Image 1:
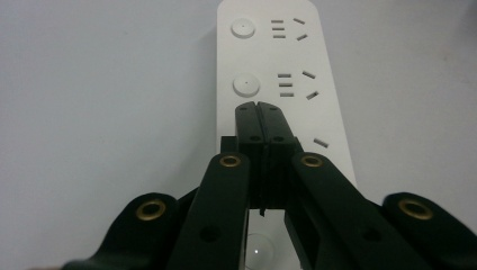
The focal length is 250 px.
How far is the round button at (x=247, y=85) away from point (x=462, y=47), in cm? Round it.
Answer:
The 3D distance between the round button at (x=247, y=85) and point (x=462, y=47) comes to 19 centimetres.
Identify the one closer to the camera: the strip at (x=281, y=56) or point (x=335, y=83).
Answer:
From the camera's viewpoint, the closer of the strip at (x=281, y=56) and point (x=335, y=83) is the strip at (x=281, y=56).
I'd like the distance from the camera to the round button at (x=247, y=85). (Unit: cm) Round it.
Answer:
The distance from the camera to the round button at (x=247, y=85) is 14 centimetres.
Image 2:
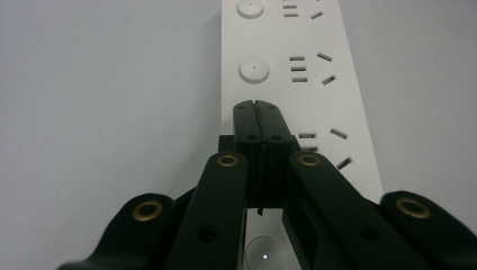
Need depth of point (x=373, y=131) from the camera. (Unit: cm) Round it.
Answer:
From where the picture was taken, point (x=373, y=131) is about 14 centimetres away.
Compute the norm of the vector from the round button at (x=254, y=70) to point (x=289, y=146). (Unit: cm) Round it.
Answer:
The distance from the round button at (x=254, y=70) to point (x=289, y=146) is 6 centimetres.
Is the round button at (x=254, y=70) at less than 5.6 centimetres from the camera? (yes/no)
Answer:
No
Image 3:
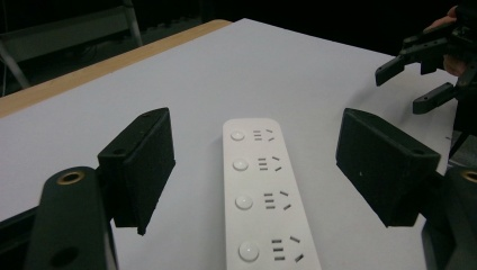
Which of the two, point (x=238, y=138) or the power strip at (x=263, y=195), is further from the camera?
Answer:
Between point (x=238, y=138) and the power strip at (x=263, y=195), the object deeper in the scene is point (x=238, y=138).
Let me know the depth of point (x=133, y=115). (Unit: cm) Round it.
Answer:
From the lens, point (x=133, y=115) is about 35 centimetres away.
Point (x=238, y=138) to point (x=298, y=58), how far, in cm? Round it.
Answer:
The segment joining point (x=238, y=138) and point (x=298, y=58) has a length of 30 centimetres.
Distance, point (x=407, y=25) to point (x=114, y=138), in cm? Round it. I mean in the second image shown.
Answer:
The distance of point (x=407, y=25) from point (x=114, y=138) is about 21 centimetres.
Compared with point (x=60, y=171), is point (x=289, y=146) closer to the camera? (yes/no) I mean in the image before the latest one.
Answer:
Yes
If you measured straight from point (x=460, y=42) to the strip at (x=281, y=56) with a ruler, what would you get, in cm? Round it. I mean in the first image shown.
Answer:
The 3D distance between point (x=460, y=42) and the strip at (x=281, y=56) comes to 17 centimetres.
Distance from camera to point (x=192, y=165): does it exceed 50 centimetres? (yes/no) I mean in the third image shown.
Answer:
No
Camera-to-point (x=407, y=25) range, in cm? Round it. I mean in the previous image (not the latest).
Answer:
The camera's distance to point (x=407, y=25) comes out to 17 centimetres.
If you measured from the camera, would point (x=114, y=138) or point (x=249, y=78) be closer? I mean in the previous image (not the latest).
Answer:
Between point (x=249, y=78) and point (x=114, y=138), the nearer to the camera turns out to be point (x=249, y=78).
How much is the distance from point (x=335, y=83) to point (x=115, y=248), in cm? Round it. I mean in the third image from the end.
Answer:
The estimated distance from point (x=115, y=248) to point (x=335, y=83) is 17 centimetres.
